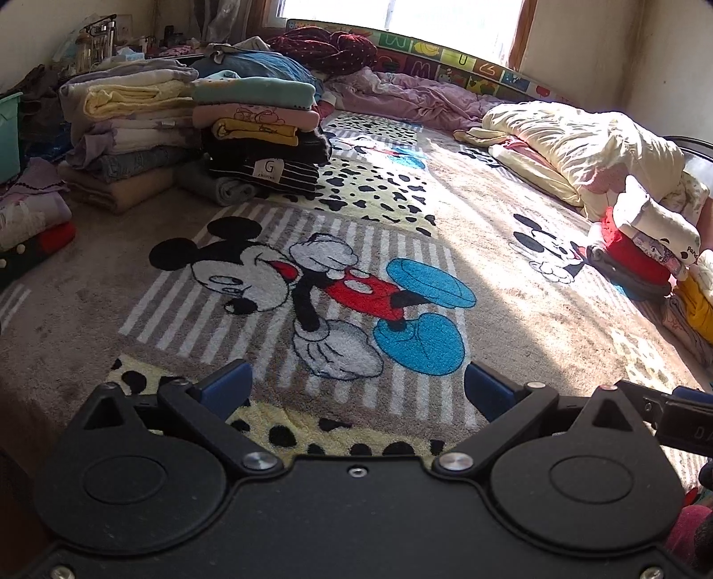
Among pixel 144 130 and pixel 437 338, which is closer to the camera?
pixel 437 338

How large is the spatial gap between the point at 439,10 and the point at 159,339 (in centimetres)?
197.4

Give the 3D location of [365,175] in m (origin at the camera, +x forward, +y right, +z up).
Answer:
(0.642, 0.014, 0.223)

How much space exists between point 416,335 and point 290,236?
20.8 centimetres

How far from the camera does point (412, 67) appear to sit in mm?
1466

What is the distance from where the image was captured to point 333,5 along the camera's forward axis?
1.348 metres

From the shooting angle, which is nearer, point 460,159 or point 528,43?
point 460,159

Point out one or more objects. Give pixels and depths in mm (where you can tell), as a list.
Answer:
- Mickey Mouse blanket [512,311]: 394 mm
- teal bin [9,129]

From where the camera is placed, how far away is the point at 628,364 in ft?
1.152

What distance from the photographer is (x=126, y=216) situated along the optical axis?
38.9 centimetres

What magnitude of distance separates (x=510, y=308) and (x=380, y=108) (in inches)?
44.81

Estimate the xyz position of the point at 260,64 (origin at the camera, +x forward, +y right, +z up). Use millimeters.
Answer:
(815, -297, 677)

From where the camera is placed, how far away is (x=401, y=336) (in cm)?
32.6

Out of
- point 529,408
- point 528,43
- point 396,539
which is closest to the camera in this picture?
point 396,539

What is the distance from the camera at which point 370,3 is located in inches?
52.19

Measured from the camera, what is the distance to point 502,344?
34.6 cm

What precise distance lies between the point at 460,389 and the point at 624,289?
53.2 centimetres

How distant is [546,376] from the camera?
316 millimetres
